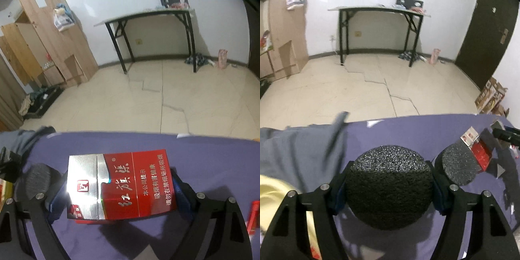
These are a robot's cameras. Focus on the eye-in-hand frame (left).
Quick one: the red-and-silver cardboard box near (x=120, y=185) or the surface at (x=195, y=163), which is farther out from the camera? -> The farther one is the surface at (x=195, y=163).
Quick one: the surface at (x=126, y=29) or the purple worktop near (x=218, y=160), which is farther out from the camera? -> The farther one is the surface at (x=126, y=29).
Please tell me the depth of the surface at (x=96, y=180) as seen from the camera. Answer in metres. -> Looks like 0.085 metres.
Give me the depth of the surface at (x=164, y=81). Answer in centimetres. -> The camera is 121.5 centimetres from the surface at (x=164, y=81).
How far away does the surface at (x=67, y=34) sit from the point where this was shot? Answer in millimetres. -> 1139 millimetres, roughly.
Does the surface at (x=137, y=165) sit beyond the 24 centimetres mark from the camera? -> no
